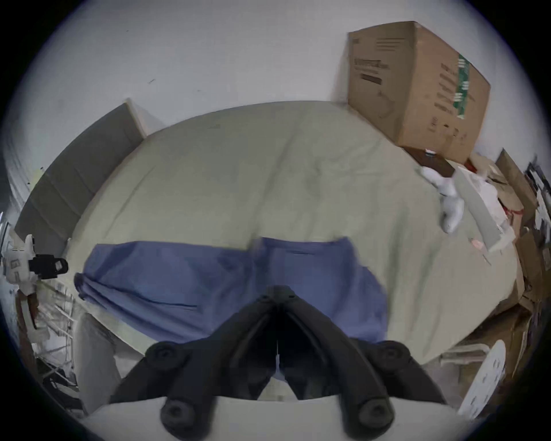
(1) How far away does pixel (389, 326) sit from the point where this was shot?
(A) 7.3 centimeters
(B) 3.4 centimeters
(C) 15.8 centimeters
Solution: (C) 15.8 centimeters
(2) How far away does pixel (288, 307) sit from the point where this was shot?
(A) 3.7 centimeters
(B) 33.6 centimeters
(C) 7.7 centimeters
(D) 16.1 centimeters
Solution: (C) 7.7 centimeters
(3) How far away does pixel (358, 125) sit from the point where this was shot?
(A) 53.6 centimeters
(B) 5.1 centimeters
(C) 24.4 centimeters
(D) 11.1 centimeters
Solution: (A) 53.6 centimeters
